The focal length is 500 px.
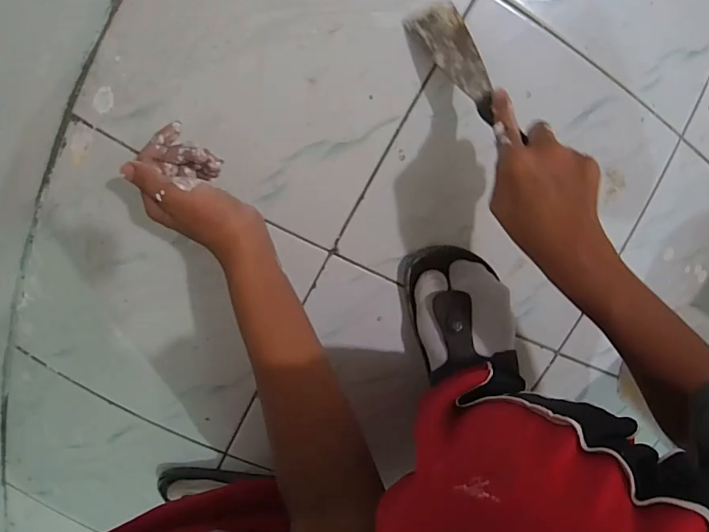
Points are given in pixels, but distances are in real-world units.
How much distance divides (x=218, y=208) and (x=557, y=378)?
45.6cm

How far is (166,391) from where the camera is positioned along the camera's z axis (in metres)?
0.528

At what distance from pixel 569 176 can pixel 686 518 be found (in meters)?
0.260

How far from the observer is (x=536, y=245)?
341mm

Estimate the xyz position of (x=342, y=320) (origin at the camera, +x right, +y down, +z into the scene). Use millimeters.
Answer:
(-13, 56, 512)

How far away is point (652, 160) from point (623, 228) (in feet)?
0.283

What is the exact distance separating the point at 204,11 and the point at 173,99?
8.5 cm

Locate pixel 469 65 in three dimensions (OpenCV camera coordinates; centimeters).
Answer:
(9.7, -17.2, 39.4)

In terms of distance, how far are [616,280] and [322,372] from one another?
22.3cm

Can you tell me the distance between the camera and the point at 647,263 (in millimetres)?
527

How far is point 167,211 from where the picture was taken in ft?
1.127

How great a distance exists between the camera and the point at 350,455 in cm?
35.3

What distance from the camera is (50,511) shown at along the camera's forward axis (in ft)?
1.916

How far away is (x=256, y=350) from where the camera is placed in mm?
349

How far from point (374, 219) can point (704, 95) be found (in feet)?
1.383

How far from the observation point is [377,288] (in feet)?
1.643

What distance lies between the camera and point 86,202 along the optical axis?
17.45 inches

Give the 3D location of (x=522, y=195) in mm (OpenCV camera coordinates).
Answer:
(119, -49, 334)
